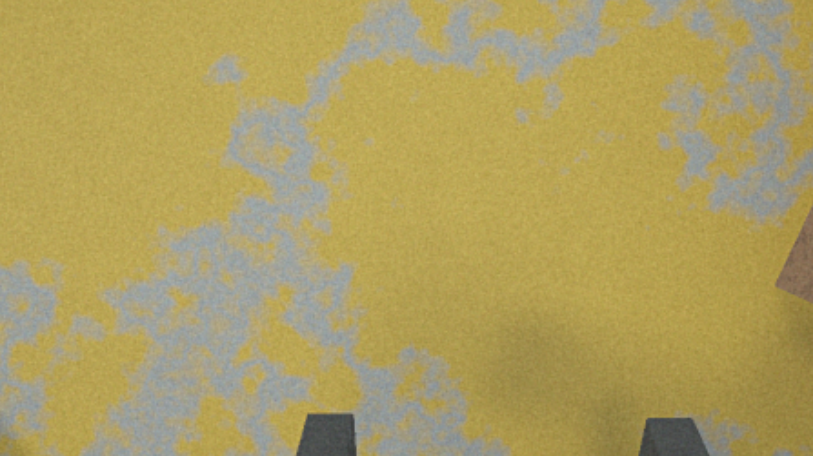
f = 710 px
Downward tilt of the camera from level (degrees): 82 deg
